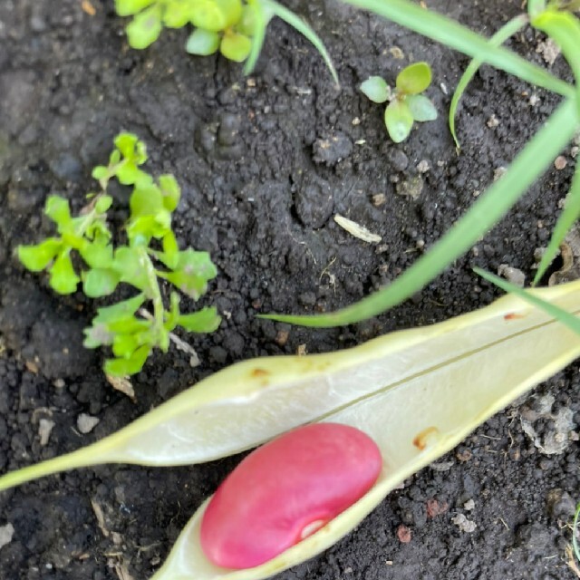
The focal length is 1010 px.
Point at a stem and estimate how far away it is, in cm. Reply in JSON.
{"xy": [154, 297], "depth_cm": 11.5}
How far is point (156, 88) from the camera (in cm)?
12.2
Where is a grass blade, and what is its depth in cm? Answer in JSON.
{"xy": [462, 227], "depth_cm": 9.5}
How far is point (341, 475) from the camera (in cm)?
11.4
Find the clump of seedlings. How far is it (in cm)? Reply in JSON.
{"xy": [125, 262], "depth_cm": 11.4}
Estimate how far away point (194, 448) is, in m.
0.121
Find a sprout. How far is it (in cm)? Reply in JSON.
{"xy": [403, 99], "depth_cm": 12.7}
